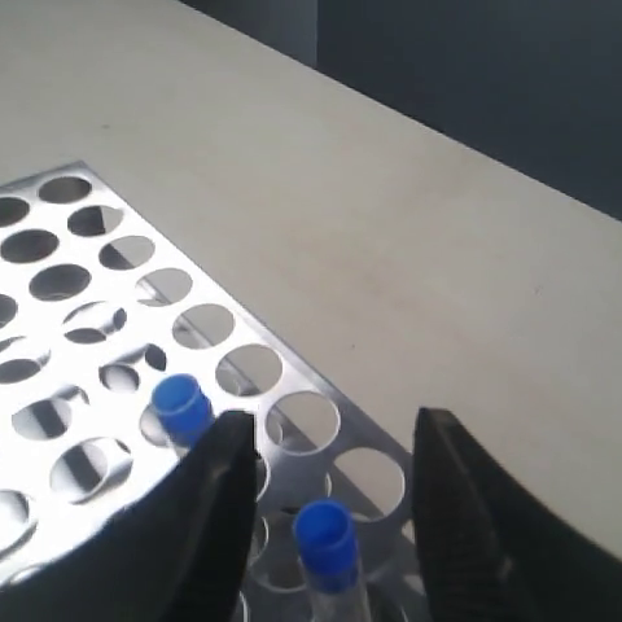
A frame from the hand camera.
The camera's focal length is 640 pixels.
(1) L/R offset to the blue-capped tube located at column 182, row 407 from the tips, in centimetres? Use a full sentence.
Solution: With respect to the gripper tips, the lateral displacement of the blue-capped tube located at column 182, row 407 is 3.5 centimeters to the left.
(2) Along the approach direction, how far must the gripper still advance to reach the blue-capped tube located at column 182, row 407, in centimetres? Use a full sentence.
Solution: The axial distance from the jaws to the blue-capped tube located at column 182, row 407 is 2.3 centimeters.
